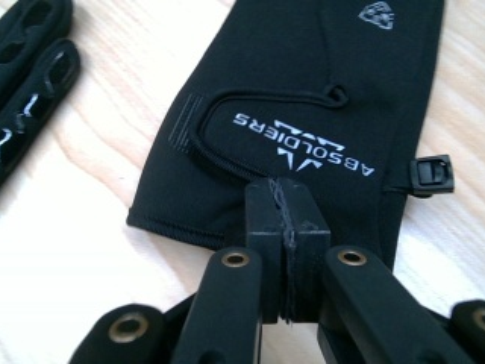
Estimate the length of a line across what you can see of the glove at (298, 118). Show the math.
True size ≈ 9.2 cm
Edge pixels: (180, 93), (416, 143)
Apparent size = √((416 − 180)² + (143 − 93)²) = 241 px
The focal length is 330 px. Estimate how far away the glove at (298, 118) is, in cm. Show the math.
Depth = focal length × true size ÷ apparent size = 330 × 9.2 ÷ 241 = 12.6 cm
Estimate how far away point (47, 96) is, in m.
0.137
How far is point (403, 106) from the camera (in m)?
0.129
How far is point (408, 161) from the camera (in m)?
0.110
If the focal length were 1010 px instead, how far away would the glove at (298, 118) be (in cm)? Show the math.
Depth = focal length × true size ÷ apparent size = 1010 × 9.2 ÷ 241 = 38.6 cm
